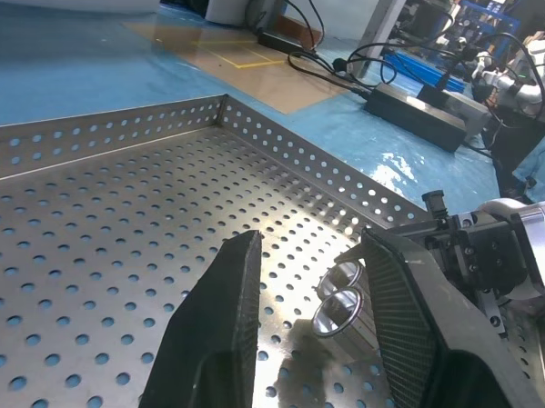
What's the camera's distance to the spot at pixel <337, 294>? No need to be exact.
203 millimeters.
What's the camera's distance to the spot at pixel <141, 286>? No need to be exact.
209 millimeters.
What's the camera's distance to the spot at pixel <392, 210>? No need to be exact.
360 millimeters.
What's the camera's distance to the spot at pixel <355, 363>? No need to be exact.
215 millimeters.
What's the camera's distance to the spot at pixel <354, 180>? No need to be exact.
369 millimeters.
